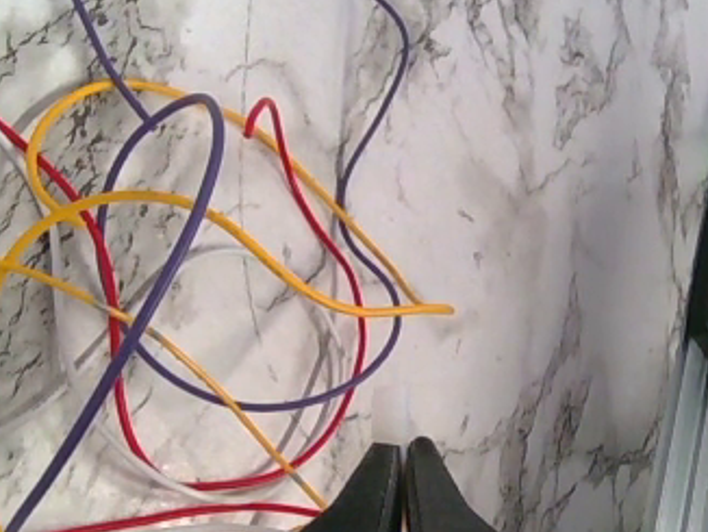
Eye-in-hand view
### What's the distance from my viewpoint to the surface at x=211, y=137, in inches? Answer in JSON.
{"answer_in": 8.7}

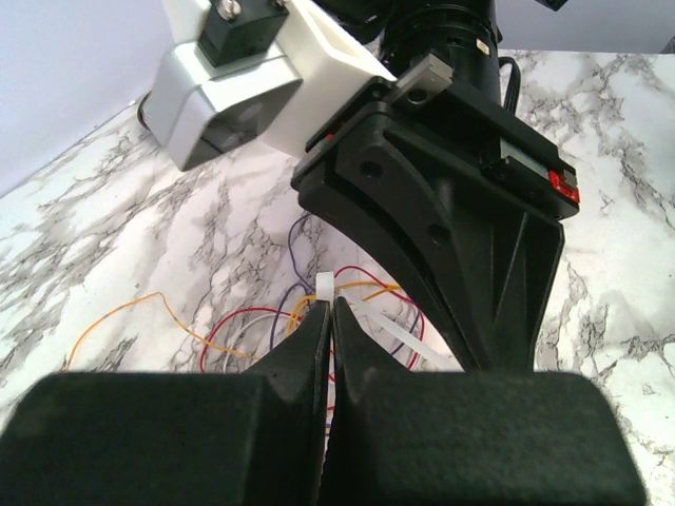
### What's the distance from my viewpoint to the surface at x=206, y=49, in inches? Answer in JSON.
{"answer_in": 4.5}

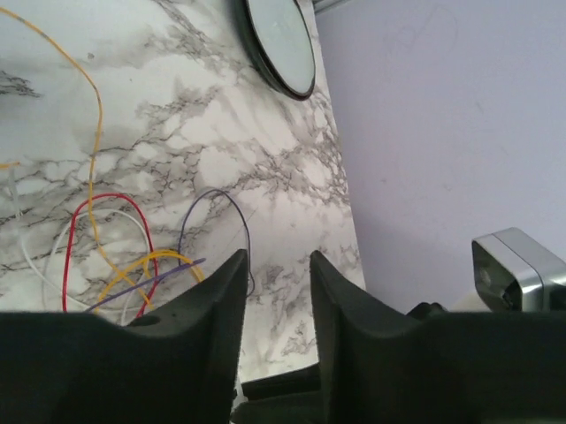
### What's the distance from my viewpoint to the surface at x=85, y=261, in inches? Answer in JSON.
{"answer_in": 8.9}

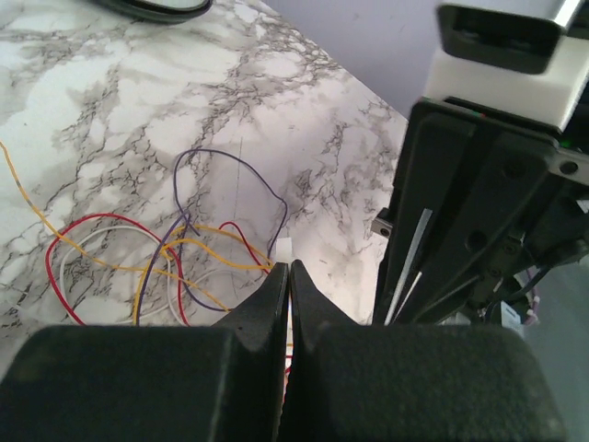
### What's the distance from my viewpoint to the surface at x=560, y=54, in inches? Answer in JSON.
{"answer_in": 5.4}

